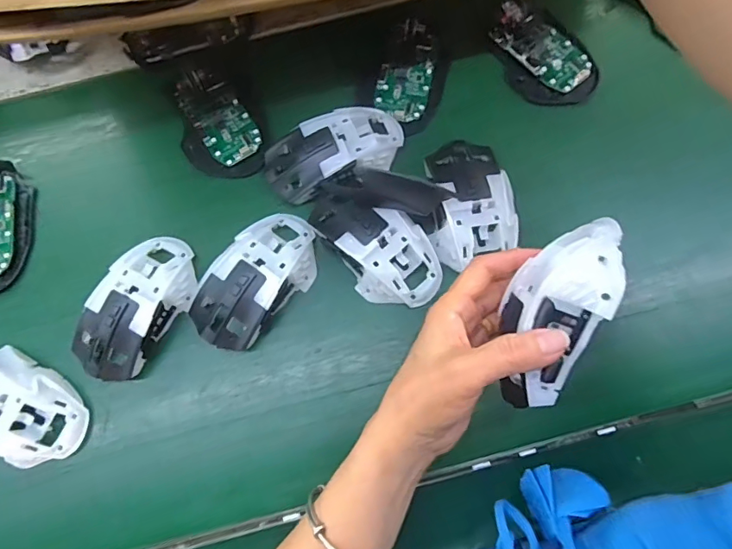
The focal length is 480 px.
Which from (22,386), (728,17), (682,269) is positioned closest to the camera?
(728,17)

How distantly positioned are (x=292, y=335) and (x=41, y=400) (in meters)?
0.18

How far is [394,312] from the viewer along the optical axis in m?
0.37

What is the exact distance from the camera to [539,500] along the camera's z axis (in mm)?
294

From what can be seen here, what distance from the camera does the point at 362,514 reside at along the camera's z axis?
0.913 feet

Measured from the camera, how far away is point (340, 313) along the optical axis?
0.38m

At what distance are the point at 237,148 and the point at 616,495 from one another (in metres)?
0.39

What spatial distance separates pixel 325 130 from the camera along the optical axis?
14.86 inches

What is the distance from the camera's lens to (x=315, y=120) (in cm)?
38.6

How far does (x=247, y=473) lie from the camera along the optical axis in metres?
0.35

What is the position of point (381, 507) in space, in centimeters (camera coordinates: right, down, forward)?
(0.9, 13.6, 28.1)

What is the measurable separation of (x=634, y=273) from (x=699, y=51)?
205mm

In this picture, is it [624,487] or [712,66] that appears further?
[624,487]

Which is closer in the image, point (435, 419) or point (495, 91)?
point (435, 419)

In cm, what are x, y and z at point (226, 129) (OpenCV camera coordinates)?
(-12.0, -12.4, 40.8)

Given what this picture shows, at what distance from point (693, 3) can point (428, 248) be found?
0.21 m

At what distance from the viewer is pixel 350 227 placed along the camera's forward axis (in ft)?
1.18

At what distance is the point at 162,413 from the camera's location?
0.36 meters

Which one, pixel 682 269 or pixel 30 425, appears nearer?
pixel 30 425

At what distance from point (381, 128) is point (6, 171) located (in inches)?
12.61

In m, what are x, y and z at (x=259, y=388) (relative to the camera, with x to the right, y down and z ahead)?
(-0.081, 0.086, 0.362)

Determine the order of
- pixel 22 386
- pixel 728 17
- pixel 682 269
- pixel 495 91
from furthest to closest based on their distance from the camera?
pixel 495 91
pixel 682 269
pixel 22 386
pixel 728 17

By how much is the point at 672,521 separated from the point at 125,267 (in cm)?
38.0
